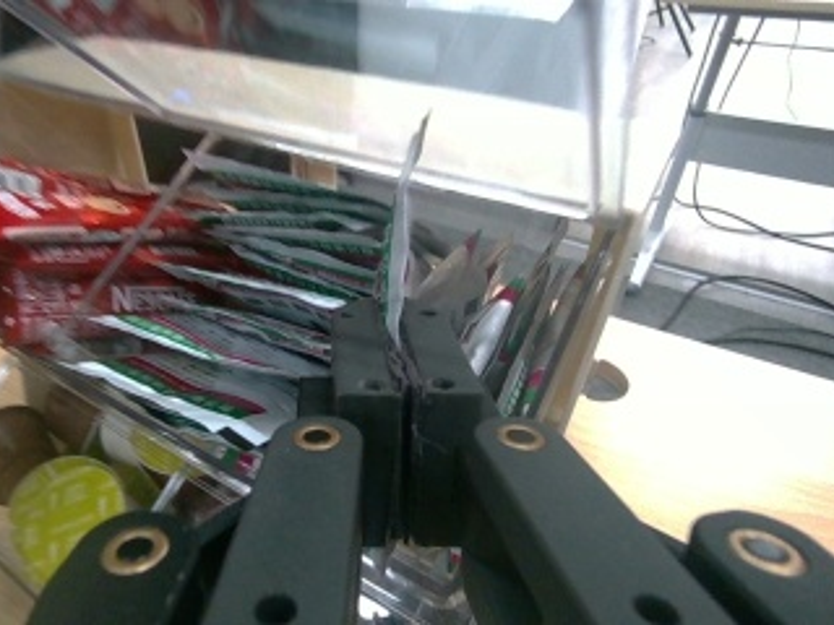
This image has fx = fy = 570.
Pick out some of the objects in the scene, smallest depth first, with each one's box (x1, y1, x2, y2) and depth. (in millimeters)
1. red coffee packet: [0, 242, 240, 276], 159 mm
2. green coffee pod: [10, 456, 125, 589], 252 mm

